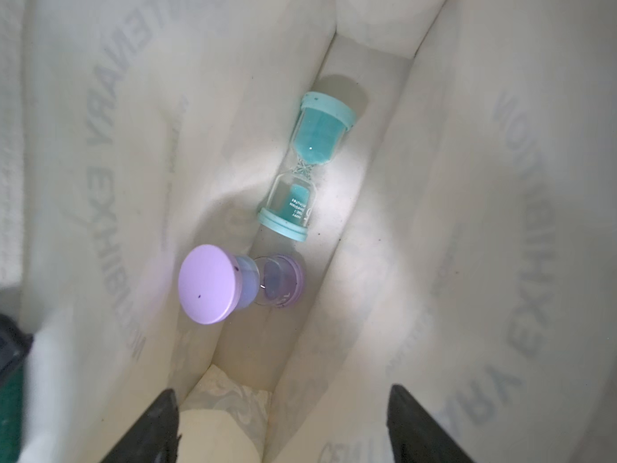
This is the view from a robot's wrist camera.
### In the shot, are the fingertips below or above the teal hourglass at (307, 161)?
below

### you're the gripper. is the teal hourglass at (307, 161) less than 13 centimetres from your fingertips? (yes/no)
no

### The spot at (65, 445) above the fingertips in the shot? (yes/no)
no

